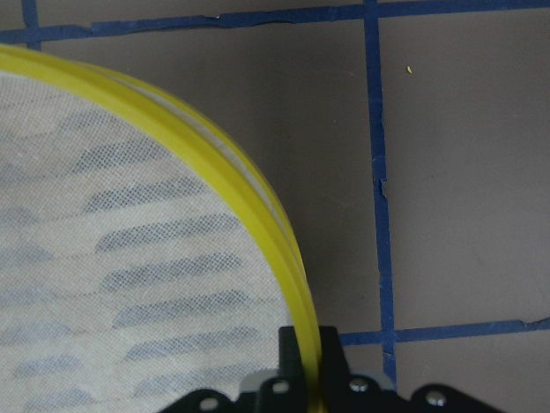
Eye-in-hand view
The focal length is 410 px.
The surface at [287, 116] has a depth from the camera of 287 mm.
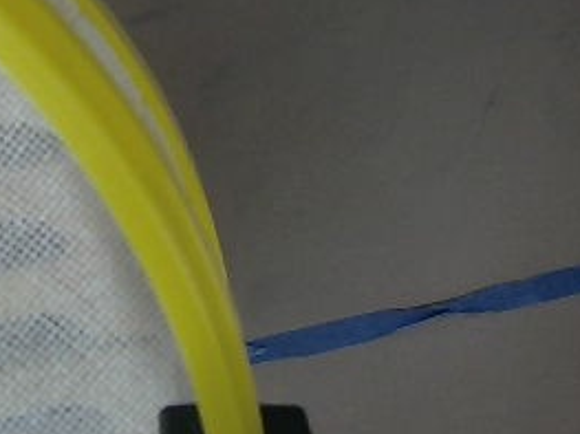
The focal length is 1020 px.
The surface at [155, 106] has a depth from the camera of 149 mm.
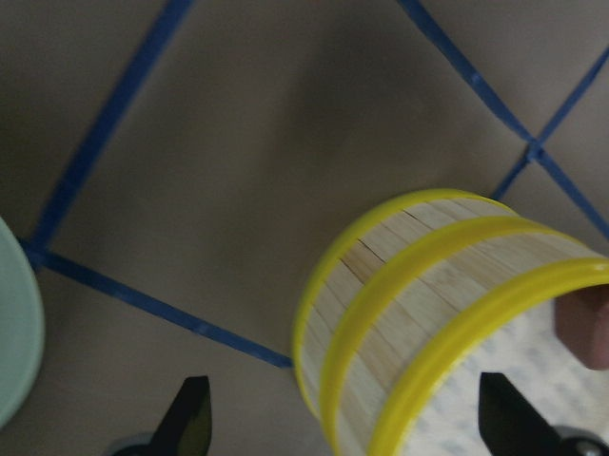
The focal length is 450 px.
The surface at [29, 194] has a depth from the camera of 230 mm.
